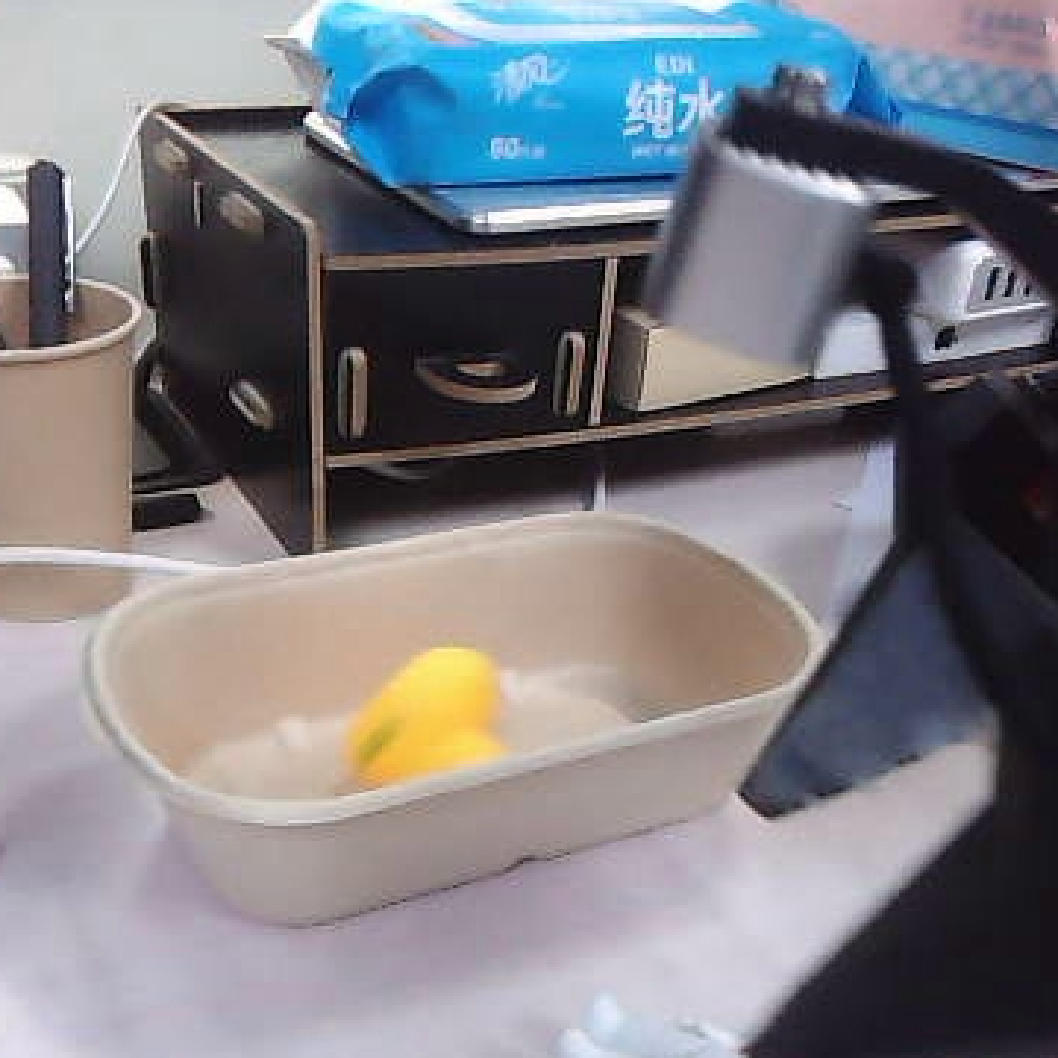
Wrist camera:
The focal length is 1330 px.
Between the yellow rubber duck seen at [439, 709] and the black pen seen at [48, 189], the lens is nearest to the yellow rubber duck.
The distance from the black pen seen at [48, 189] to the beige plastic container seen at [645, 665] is 239 mm.
